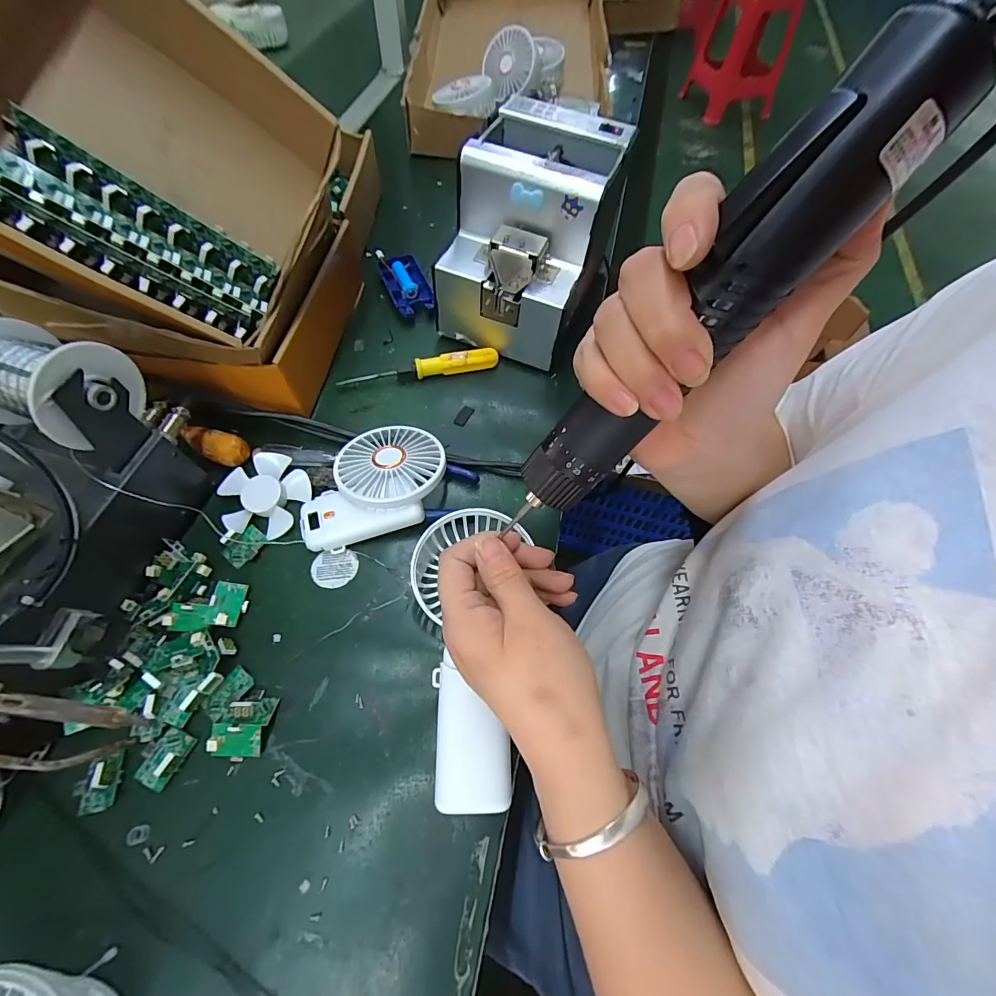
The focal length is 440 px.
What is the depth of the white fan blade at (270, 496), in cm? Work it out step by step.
Edges: (217, 492), (312, 492)
Real span parallel to the image plane ≈ 7.7 cm
Span in pixels = 312 - 217 = 95 px
Distance from the camera = focal length × real span / span in pixels = 440 × 7.7 / 95 = 35.7 cm
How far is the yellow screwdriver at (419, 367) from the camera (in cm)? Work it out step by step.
Edges: (335, 383), (499, 356)
Real span parallel to the image plane ≈ 16.2 cm
Span in pixels = √((499 - 335)² + (383 - 356)²) = 166 px
Distance from the camera = focal length × real span / span in pixels = 440 × 16.2 / 166 = 42.9 cm
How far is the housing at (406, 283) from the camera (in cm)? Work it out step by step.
Edges: (382, 254), (412, 319)
Real span parallel to the image plane ≈ 8.0 cm
Span in pixels = √((412 - 382)² + (319 - 254)²) = 72 px
Distance from the camera = focal length × real span / span in pixels = 440 × 8.0 / 72 = 48.9 cm
